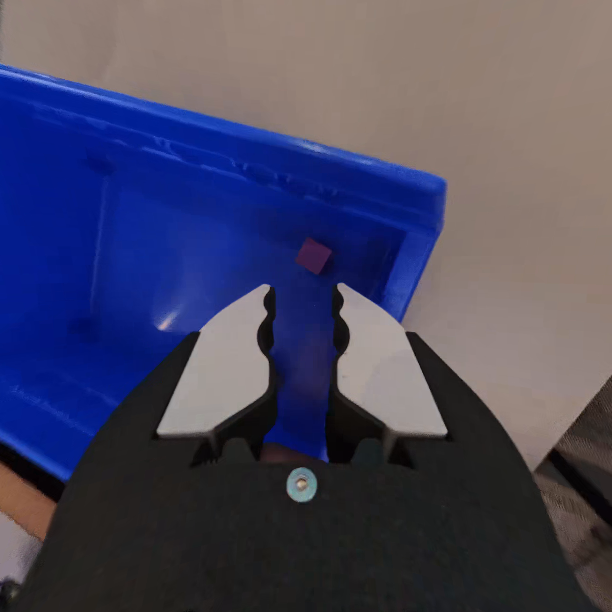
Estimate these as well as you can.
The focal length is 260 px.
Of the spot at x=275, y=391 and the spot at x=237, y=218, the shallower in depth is the spot at x=275, y=391.
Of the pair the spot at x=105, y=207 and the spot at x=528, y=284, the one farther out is the spot at x=105, y=207.
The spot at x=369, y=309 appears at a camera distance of 105 millimetres.
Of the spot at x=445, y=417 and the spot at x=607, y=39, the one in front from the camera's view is the spot at x=445, y=417.
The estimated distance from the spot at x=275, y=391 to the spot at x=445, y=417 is 45 millimetres.
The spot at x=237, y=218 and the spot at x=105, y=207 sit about 139 millimetres from each other.
